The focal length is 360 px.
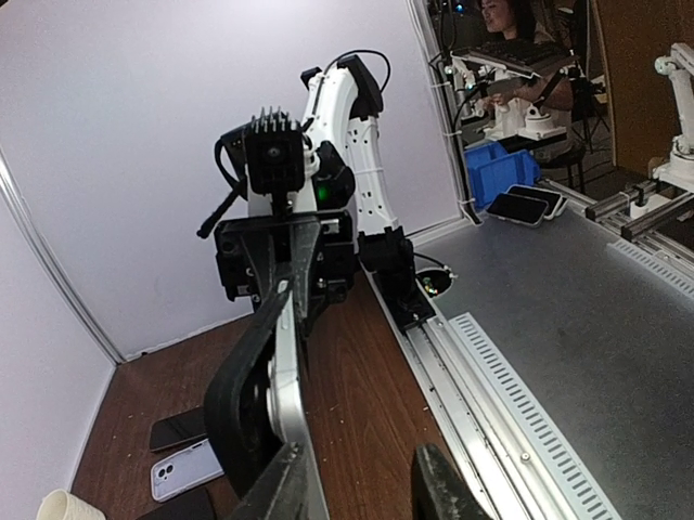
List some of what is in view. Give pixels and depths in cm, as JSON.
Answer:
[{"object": "peeled black case", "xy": [241, 395], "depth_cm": 9.8}, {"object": "phone", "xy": [287, 369], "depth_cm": 10.8}]

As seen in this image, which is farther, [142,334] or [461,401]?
[142,334]

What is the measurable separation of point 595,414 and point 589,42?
3316mm

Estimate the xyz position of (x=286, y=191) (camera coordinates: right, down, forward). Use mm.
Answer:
(-45, -52, 229)

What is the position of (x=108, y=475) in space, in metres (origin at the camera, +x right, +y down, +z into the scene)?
(-0.457, 0.375, 0.494)

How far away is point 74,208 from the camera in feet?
2.211

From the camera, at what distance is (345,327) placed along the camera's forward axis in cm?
66.9

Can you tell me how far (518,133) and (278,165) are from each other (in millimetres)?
1347

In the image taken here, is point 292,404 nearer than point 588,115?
Yes

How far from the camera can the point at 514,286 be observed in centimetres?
60.5

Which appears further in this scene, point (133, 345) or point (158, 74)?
point (133, 345)

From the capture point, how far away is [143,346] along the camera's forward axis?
870 mm

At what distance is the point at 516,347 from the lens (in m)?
0.495

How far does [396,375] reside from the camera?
1.750 ft

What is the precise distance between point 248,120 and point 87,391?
74.2cm

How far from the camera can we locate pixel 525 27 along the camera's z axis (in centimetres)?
116.2

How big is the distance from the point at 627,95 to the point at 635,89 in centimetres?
10.7

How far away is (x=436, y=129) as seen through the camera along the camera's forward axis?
0.766 meters
